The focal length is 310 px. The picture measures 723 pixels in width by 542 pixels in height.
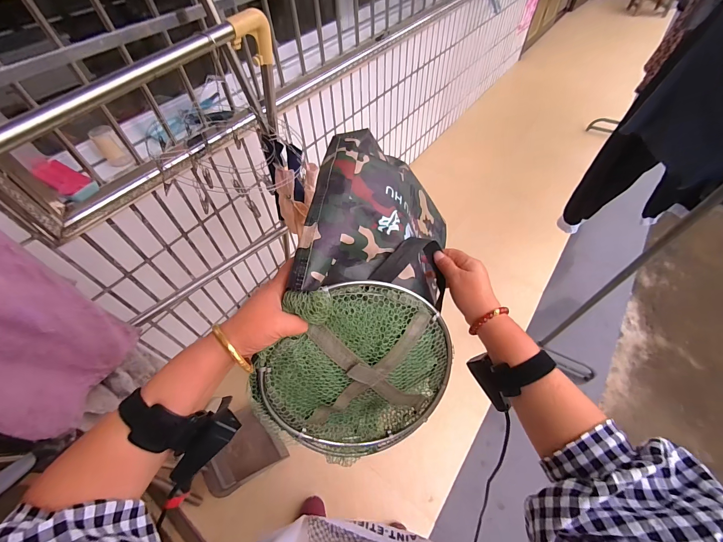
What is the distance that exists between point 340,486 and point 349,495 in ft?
0.16

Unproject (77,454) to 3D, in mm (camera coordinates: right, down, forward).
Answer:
(-244, 158, 266)

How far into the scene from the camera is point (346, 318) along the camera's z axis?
1.158 feet

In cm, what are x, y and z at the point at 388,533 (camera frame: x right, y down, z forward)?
(3.4, 33.7, 39.8)

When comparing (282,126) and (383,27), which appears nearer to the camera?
(282,126)

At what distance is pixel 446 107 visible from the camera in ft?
8.13

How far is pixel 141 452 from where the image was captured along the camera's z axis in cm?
28.0

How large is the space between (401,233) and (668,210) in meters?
1.75

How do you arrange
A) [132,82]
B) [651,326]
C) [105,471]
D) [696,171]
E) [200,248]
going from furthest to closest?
1. [651,326]
2. [200,248]
3. [696,171]
4. [132,82]
5. [105,471]

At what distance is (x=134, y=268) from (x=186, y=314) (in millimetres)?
312

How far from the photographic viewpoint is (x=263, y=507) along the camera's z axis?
1.16 meters

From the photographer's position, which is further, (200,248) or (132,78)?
(200,248)

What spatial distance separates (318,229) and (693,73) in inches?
39.48

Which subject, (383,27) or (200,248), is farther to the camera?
(383,27)

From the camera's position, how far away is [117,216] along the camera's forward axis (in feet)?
2.89

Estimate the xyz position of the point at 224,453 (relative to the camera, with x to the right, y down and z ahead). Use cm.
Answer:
(-50.8, 67.8, 114.6)

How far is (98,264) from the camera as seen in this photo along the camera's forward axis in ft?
2.95

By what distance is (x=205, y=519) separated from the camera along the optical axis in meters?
1.12

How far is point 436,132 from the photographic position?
255.7cm

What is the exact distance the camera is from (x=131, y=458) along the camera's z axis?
0.895 ft

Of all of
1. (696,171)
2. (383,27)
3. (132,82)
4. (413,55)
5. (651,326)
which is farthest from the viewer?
(651,326)

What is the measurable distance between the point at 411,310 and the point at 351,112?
144.4cm

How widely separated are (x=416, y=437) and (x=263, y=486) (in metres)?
0.62
